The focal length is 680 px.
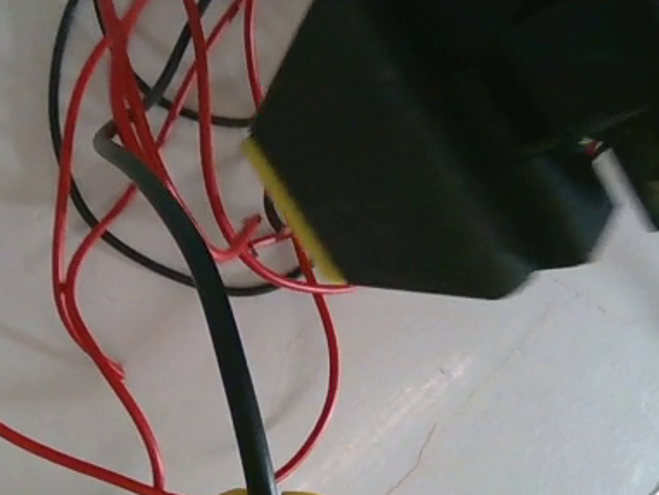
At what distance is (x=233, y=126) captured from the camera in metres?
0.235

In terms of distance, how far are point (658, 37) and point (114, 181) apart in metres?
0.175

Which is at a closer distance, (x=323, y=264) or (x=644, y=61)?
(x=644, y=61)

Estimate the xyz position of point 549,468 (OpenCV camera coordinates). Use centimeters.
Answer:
(8.6, 8.7, 27.1)

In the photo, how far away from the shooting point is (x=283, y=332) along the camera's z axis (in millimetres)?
236

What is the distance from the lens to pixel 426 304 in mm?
257

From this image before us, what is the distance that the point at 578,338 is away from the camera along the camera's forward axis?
281mm

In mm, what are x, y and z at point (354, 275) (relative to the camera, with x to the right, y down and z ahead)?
(4, 5, 128)

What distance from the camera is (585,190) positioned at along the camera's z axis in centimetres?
11.3

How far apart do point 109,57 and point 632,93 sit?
18.0cm

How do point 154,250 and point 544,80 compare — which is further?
point 154,250

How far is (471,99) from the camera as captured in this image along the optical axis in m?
0.104

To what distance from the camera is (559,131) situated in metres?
0.092

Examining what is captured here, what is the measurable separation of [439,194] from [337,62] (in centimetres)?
2.6

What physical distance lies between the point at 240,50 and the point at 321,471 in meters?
0.151

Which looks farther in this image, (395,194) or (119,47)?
(119,47)

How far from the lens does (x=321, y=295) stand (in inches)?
9.49

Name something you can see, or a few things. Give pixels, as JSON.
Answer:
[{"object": "black cable", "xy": [223, 335]}]
